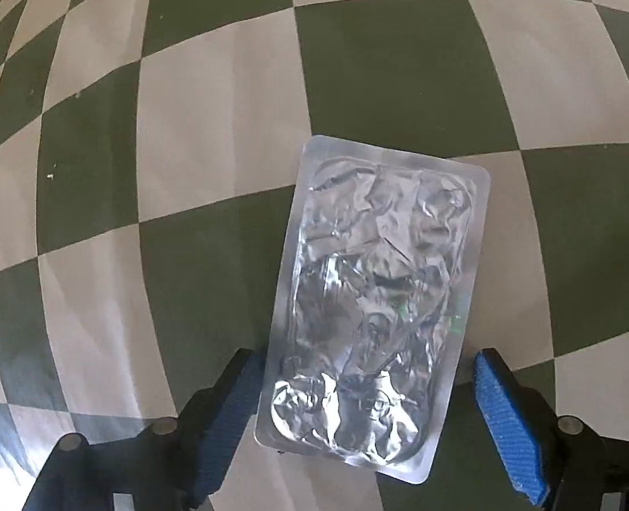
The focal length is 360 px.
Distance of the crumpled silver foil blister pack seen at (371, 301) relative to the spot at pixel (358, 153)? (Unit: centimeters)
roughly 4.6 cm

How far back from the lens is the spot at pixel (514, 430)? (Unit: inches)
Maybe 2.6 in.

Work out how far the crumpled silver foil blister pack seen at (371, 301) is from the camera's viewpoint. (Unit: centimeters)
Close to 10.5 cm.

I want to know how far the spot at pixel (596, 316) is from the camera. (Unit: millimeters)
100 mm from the camera.

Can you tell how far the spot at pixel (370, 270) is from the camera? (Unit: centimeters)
Close to 10.5 cm.

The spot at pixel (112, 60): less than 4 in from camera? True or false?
False

